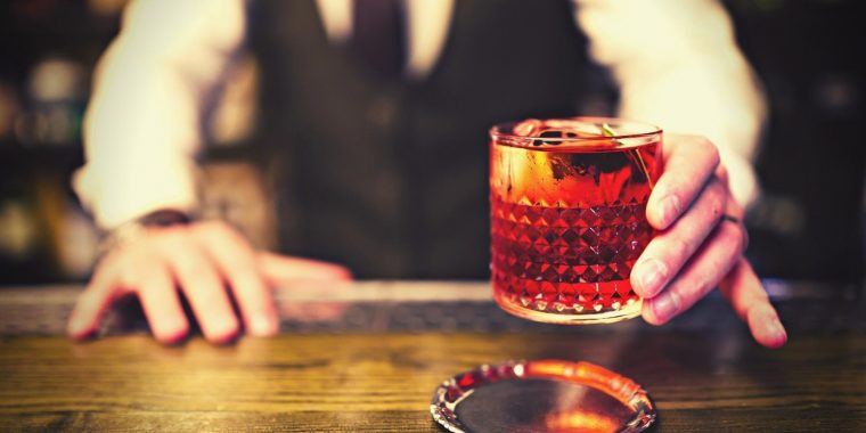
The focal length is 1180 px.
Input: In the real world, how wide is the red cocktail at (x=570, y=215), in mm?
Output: about 77 mm
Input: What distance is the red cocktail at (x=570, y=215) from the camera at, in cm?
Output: about 54.9 cm
